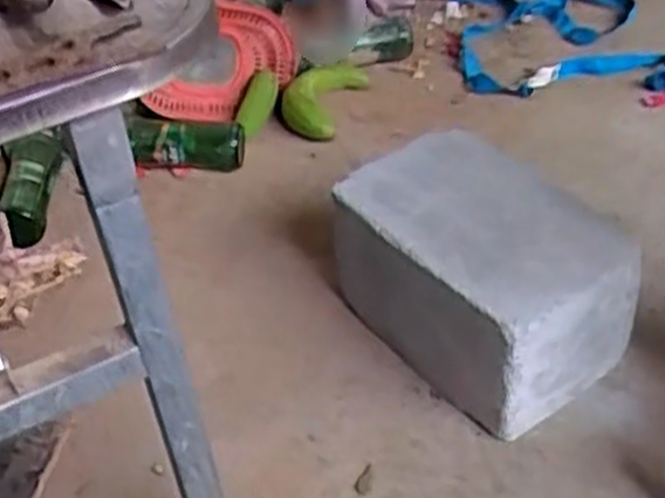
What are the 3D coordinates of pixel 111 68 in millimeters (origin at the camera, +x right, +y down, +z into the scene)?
(-132, -108, 544)

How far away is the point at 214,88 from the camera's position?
1.394 meters

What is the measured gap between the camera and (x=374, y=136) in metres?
1.414

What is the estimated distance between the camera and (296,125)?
1392 mm

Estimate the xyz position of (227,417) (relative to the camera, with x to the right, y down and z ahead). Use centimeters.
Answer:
(-12.2, 19.6, 106.6)

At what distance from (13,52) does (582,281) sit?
0.574m

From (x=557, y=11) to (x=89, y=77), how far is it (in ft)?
3.338

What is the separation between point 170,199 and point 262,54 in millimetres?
262

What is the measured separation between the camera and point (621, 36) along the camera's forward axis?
4.597 ft

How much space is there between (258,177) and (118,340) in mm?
702

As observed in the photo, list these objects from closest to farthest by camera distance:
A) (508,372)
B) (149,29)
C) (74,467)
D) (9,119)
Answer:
(9,119), (149,29), (508,372), (74,467)

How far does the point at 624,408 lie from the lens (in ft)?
3.336

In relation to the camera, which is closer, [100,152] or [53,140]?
[100,152]

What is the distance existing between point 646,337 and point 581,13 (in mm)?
529

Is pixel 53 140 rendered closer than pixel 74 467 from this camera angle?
No

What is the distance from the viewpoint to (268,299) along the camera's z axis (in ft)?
3.981

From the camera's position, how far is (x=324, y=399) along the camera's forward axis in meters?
1.080

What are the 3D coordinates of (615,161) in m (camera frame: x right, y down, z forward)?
(0.395, -0.122, 1.302)

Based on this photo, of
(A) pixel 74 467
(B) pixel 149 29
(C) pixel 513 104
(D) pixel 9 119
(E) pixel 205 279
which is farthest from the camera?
(C) pixel 513 104

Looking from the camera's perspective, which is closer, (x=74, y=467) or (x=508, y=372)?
(x=508, y=372)

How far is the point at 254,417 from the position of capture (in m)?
1.068

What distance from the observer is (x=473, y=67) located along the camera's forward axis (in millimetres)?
1405

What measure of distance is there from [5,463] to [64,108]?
627 mm
